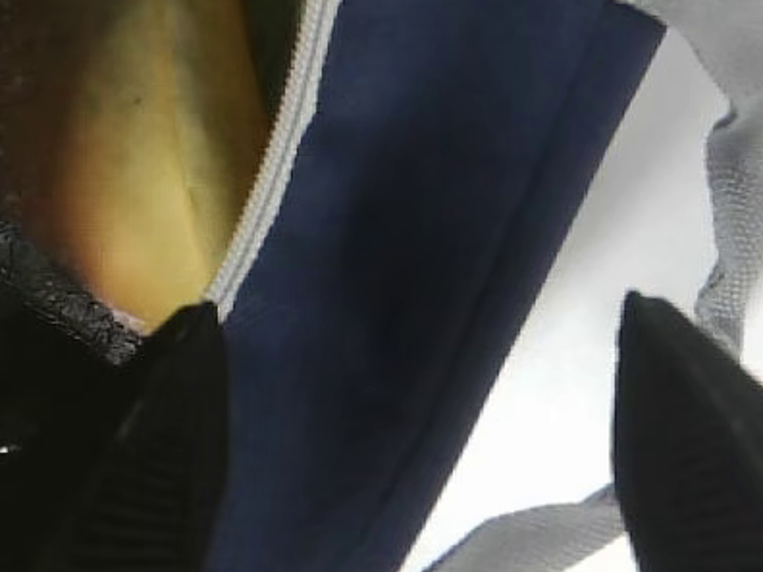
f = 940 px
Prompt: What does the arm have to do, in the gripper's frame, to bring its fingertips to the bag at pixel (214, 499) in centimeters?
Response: Left: 2.4 cm, down: 0.8 cm, back: 1.4 cm.

